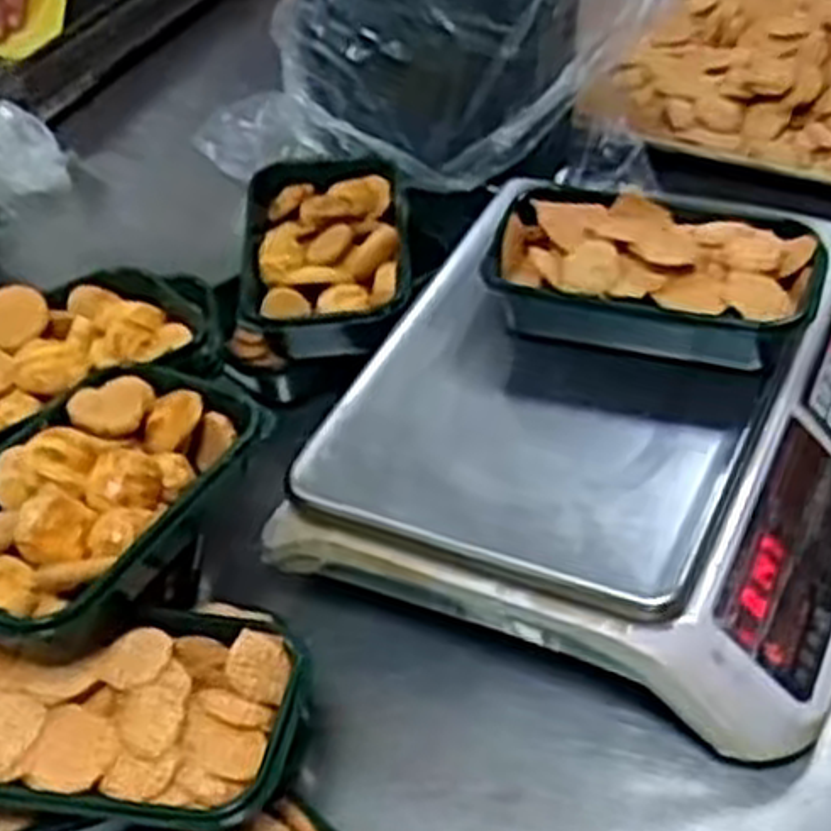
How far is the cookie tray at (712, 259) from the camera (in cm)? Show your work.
Edge pixels: (486, 254), (818, 307)
Actual size ≈ 19.7 cm
Apparent size = √((818 - 486)² + (307 - 254)²) = 336 px
Focal length ≈ 1240 px
Distance from the camera = focal length × actual size / apparent size = 1240 × 19.7 / 336 = 72.7 cm
